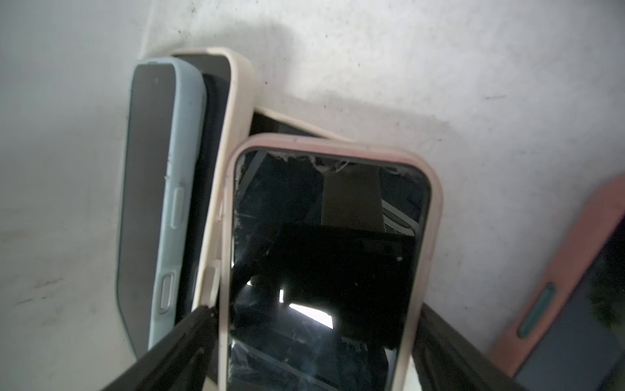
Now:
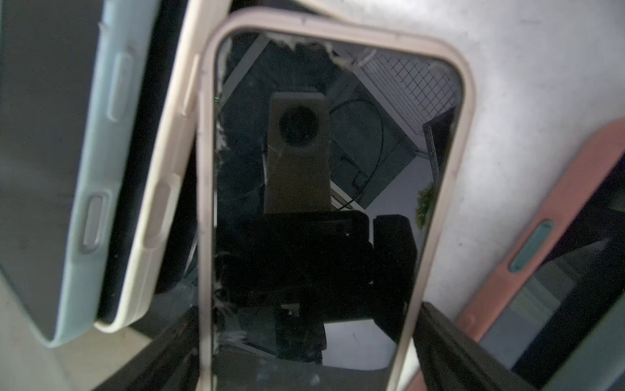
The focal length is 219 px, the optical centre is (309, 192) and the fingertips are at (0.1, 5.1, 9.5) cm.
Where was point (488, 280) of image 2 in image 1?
[503, 348]
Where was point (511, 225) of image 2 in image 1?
[518, 289]
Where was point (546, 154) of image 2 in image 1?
[544, 216]
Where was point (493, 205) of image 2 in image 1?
[494, 268]
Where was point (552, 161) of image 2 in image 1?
[553, 224]
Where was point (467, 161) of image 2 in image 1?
[456, 227]
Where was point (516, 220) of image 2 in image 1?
[522, 283]
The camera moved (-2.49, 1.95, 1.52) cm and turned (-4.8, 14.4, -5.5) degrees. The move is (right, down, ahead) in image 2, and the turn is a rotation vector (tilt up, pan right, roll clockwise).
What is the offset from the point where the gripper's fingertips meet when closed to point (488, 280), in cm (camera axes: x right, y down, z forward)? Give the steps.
Same point in image 1: (503, 348)
Lens distortion: small
With the camera's turn undone = (503, 348) rotated by (4.8, -14.4, 5.5) degrees = (404, 313)
Shift in x = 404 − 488 = -84 px
Pixels from centre = 404 − 309 = 95 px
Depth = (focal length × move right − pixels from centre × move ahead) / shift = (219 × (-2.49) − 95 × 1.52) / (-84) = (-545.31 − 144.4) / (-84) = -689.71 / (-84) = 8.2 cm
Right of the camera ≈ 6.7 cm
Down from the camera ≈ 3.1 cm
Offset = (right, down, depth) − fingertips = (6.7, 3.1, 8.2) − (0.1, 5.1, 9.5) = (6.6, -2.0, -1.3) cm
Would the fingertips close on that exact spot? no
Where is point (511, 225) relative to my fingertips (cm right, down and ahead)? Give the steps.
Same point in image 1: (518, 289)
Lens distortion: small
With the camera's turn undone = (518, 289) rotated by (4.8, -14.4, 5.5) degrees = (420, 267)
Shift in x = 420 − 511 = -91 px
Pixels from centre = 420 − 309 = 111 px
Depth = (focal length × move right − pixels from centre × move ahead) / shift = (219 × (-2.49) − 111 × 1.52) / (-91) = (-545.31 − 168.72) / (-91) = -714.03 / (-91) = 7.8 cm
Right of the camera = (x − centre x) × depth / focal length = (511 − 309) × 7.8 / 219 = 7.2 cm
Down from the camera = (y − centre y) × depth / focal length = (225 − 192) × 7.8 / 219 = 1.2 cm
Offset = (right, down, depth) − fingertips = (7.2, 1.2, 7.8) − (0.1, 5.1, 9.5) = (7.1, -3.9, -1.7) cm
Would the fingertips close on that exact spot? no
